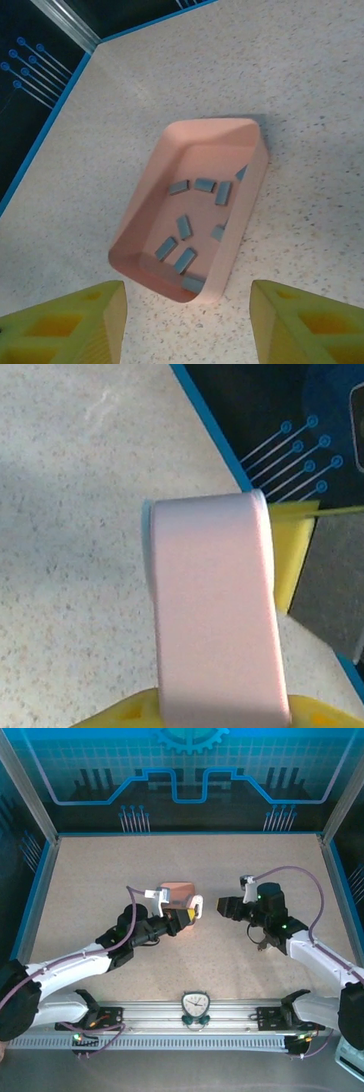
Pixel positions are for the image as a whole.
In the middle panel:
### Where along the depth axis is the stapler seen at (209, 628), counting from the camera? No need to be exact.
Roughly 0.08 m.

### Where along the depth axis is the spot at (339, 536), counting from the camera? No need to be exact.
Roughly 0.16 m.

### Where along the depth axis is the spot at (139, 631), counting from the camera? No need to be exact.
Roughly 0.39 m.

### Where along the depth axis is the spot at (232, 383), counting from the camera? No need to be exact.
Roughly 0.76 m.

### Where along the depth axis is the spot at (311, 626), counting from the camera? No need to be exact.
Roughly 0.16 m.

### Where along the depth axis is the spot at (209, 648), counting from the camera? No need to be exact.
Roughly 0.08 m.

